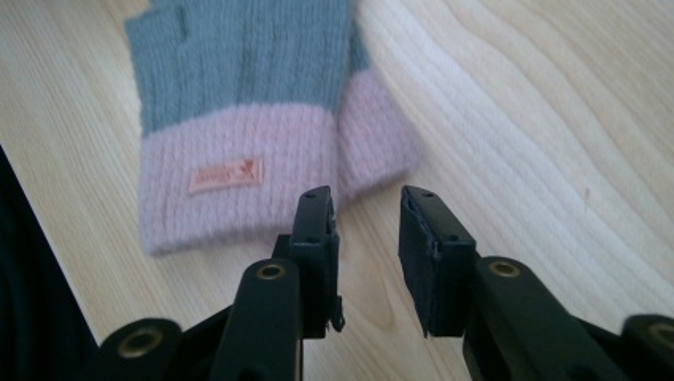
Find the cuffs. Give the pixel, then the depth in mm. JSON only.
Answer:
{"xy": [240, 178], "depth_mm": 141}

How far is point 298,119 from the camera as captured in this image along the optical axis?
14.9 cm

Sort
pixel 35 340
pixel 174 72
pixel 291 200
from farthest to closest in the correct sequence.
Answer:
pixel 35 340 > pixel 174 72 > pixel 291 200

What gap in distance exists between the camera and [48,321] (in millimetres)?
190

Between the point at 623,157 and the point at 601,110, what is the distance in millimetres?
23

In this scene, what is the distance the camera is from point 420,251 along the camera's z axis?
0.083m

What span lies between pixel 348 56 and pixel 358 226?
80 mm

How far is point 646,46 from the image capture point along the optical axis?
0.156 metres

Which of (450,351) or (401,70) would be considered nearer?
(450,351)

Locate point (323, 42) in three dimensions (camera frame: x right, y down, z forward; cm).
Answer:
(-0.6, -6.9, 15.9)

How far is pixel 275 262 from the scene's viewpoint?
7.3cm

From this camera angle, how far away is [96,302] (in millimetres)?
160

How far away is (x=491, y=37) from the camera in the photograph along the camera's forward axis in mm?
163

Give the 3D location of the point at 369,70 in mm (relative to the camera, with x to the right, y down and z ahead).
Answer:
(16, -58, 164)

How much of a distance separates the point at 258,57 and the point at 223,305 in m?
0.114

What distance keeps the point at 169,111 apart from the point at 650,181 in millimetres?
213

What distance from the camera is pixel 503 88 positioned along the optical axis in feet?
0.522

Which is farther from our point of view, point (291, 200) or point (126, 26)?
point (126, 26)
